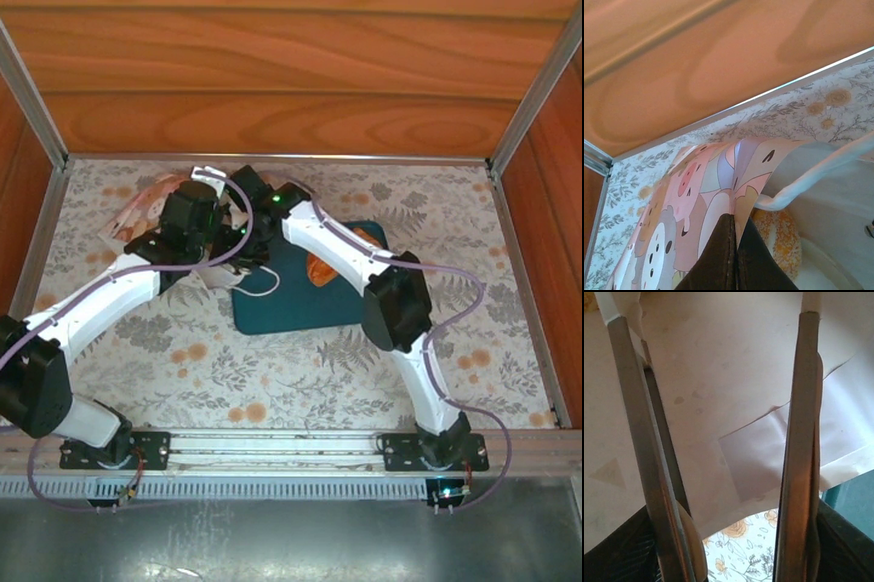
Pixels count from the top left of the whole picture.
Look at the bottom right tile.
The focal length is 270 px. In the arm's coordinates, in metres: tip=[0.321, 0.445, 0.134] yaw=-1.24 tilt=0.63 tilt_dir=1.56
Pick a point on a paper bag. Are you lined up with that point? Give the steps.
Paper bag: pixel (734, 389)
Where the gripper would land, going straight down: (825, 426)
Gap right in the picture ~ -0.072 m
Gap up in the picture ~ 0.022 m
Picture right, in the arm's axes = (cos(yaw), sin(yaw)) = (cos(-1.24), sin(-1.24)) = (0.325, -0.946)
Picture up, in the arm's axes = (-sin(yaw), cos(yaw)) = (0.946, 0.325)
Move = gap right * picture right + gap up * picture up = -0.072 * (0.325, -0.946) + 0.022 * (0.946, 0.325) = (-0.003, 0.075) m
Goal = tip + move = (0.321, 0.445) + (-0.003, 0.075) = (0.318, 0.520) m
Length of the move = sqrt((-0.003)**2 + 0.075**2) = 0.075 m
Lined up (within 0.02 m)? 0.075 >= 0.02, so no
